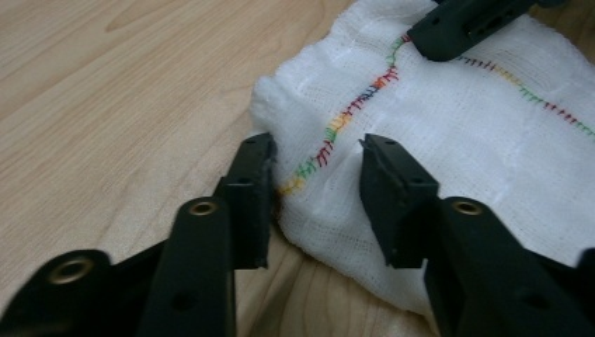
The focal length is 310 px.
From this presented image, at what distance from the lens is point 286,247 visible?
10.2 cm

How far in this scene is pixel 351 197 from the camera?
9.3 cm

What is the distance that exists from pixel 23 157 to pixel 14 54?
0.169 feet

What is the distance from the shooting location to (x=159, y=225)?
0.335ft

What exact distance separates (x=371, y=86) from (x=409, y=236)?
0.200 ft

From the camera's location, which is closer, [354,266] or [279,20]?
[354,266]

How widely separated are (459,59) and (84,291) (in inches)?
5.72

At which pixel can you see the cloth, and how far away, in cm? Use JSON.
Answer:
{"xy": [451, 134], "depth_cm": 10.4}

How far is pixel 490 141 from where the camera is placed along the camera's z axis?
10.5 centimetres

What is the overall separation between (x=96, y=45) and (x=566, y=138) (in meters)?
0.190

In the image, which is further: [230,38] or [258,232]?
[230,38]

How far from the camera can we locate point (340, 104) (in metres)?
0.106

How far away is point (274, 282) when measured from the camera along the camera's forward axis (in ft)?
0.321

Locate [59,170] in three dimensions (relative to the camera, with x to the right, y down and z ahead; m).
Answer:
(-0.084, 0.001, 0.107)

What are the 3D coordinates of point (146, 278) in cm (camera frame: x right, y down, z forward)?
(-3.2, 2.3, 6.4)

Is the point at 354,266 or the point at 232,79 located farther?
the point at 232,79

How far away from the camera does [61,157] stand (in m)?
0.109

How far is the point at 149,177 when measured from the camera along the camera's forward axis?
109 millimetres
